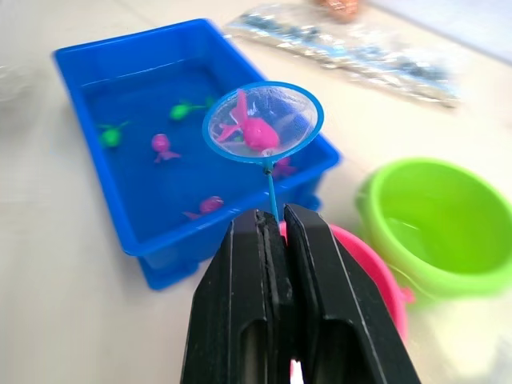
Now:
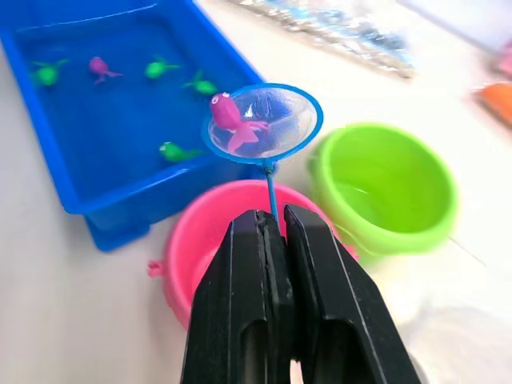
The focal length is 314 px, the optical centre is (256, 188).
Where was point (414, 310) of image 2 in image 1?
[485, 361]
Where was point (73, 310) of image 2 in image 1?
[125, 351]
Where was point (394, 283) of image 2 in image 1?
[457, 329]
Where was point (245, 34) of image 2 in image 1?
[284, 74]
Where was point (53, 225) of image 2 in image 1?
[108, 264]
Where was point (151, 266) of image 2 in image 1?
hidden
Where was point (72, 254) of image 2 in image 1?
[125, 293]
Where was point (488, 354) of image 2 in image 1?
out of view
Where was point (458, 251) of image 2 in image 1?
out of view
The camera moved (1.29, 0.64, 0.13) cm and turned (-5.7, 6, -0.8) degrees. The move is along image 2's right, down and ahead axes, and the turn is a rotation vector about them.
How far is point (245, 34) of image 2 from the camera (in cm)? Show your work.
Match in image 1: (284, 74)
Lens distortion: small
Without the rotation = (284, 74) rotated by (5.7, -6, 0.8) degrees = (253, 38)
Shift in x = 253 - 245 = 8 px, too small to triangulate
Depth by eye ~ 45.1 cm
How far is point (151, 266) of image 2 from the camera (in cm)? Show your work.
Match in image 1: hidden, so can't triangulate
Depth by eye ~ 25.2 cm
